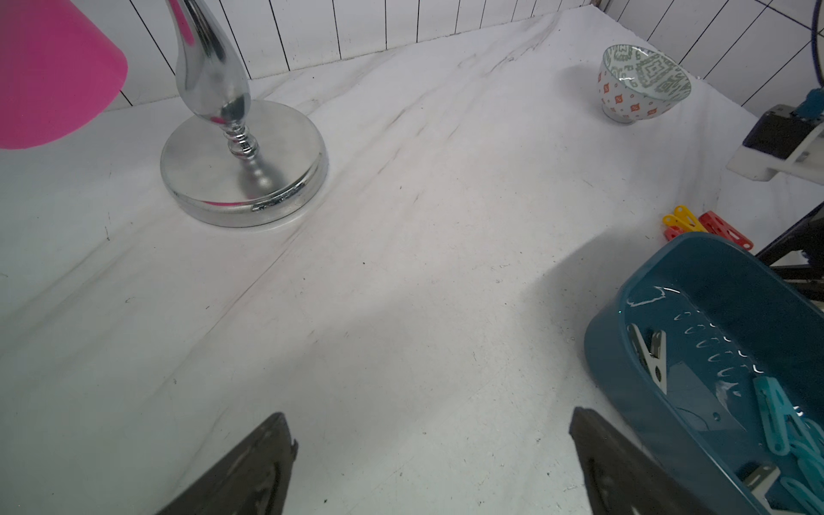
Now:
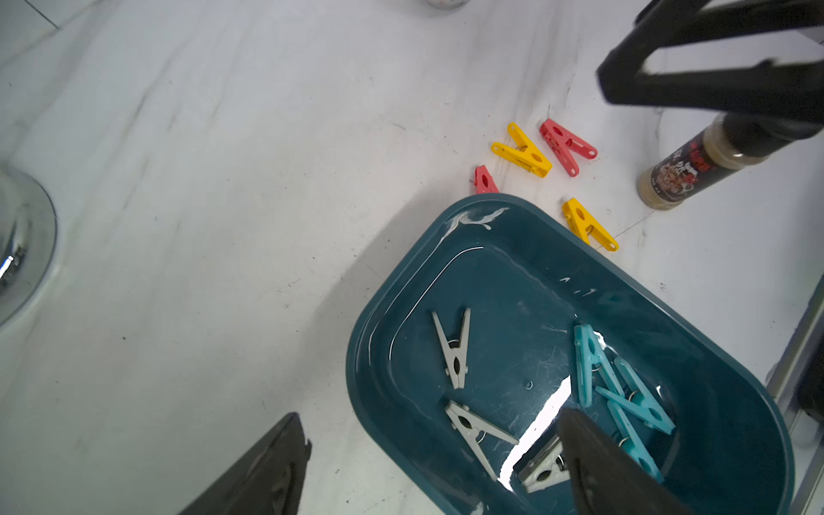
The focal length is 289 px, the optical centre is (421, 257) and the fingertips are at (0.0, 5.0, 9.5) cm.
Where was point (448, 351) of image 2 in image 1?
[649, 359]
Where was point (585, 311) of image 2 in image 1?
[766, 366]
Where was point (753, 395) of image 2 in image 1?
out of view
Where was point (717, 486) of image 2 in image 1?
out of view
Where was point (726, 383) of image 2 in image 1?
out of view
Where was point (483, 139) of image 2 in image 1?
[654, 211]
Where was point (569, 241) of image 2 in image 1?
[779, 284]
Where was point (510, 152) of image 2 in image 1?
[682, 224]
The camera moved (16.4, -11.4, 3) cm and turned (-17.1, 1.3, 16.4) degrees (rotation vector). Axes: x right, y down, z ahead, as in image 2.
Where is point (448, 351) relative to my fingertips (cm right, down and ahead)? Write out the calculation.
Same point in image 1: (649, 359)
Lens distortion: small
Corrected for the turn = (649, 359) rotated by (17.1, -1.3, -16.4) degrees = (640, 206)
Disparity in x = 640 - 448 = 192 px
Pixels from centre = 640 - 421 = 219 px
Depth = (focal length * move right - pixels from centre * move ahead) / disparity = (289 * 16.4 - 219 * 3) / 192 = (4739.6 - 657) / 192 = 4082.6 / 192 = 21.3 cm
Right of the camera ≈ 1.9 cm
Down from the camera ≈ 6.5 cm
Offset = (right, down, depth) - fingertips = (1.9, 6.5, 21.3) - (0.0, 5.0, 9.5) = (1.9, 1.5, 11.8) cm
If I closed now, would that point be between the fingertips? no
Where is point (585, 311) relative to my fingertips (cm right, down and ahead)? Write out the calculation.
Same point in image 1: (766, 366)
Lens distortion: small
Corrected for the turn = (766, 366) rotated by (17.1, -1.3, -16.4) degrees = (749, 180)
Disparity in x = 749 - 585 = 164 px
Pixels from centre = 749 - 421 = 328 px
Depth = (focal length * move right - pixels from centre * move ahead) / disparity = (289 * 16.4 - 328 * 3) / 164 = (4739.6 - 984) / 164 = 3755.6 / 164 = 22.9 cm
Right of the camera ≈ 13.0 cm
Down from the camera ≈ 4.0 cm
Offset = (right, down, depth) - fingertips = (13.0, 4.0, 22.9) - (0.0, 5.0, 9.5) = (13.0, -1.0, 13.4) cm
If I closed now, would that point be between the fingertips? no
